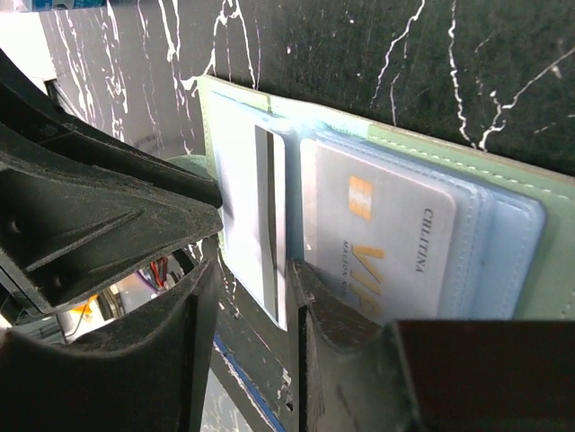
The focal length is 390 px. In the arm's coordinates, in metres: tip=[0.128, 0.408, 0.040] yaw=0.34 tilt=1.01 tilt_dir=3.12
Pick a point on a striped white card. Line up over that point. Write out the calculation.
Striped white card: at (266, 216)
Where the gripper would land: (274, 255)
Error right in the picture ≈ -0.005 m
Error up in the picture ≈ 0.016 m
Picture right, in the arm's axes = (cos(yaw), sin(yaw)) = (cos(0.34), sin(0.34)) = (0.943, 0.333)
Picture up, in the arm's axes = (-sin(yaw), cos(yaw)) = (-0.333, 0.943)
Move = error right × picture right + error up × picture up = -0.005 × (0.943, 0.333) + 0.016 × (-0.333, 0.943) = (-0.010, 0.013) m
New position = tip + move = (0.128, 0.408) + (-0.010, 0.013) = (0.118, 0.421) m
Distance to move = √((-0.010)² + 0.013²) = 0.016 m
Already lined up (within 0.02 m)? 0.016 < 0.02, so yes
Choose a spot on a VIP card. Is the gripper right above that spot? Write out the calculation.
VIP card: at (392, 225)
Where the gripper would land: (274, 255)
Error right in the picture ≈ 0.049 m
Error up in the picture ≈ 0.041 m
Picture right, in the arm's axes = (cos(yaw), sin(yaw)) = (cos(0.34), sin(0.34)) = (0.943, 0.333)
Picture up, in the arm's axes = (-sin(yaw), cos(yaw)) = (-0.333, 0.943)
Move = error right × picture right + error up × picture up = 0.049 × (0.943, 0.333) + 0.041 × (-0.333, 0.943) = (0.033, 0.055) m
New position = tip + move = (0.128, 0.408) + (0.033, 0.055) = (0.161, 0.463) m
Distance to move = √(0.033² + 0.055²) = 0.064 m
Lined up (within 0.02 m)? 0.064 ≥ 0.02, so no
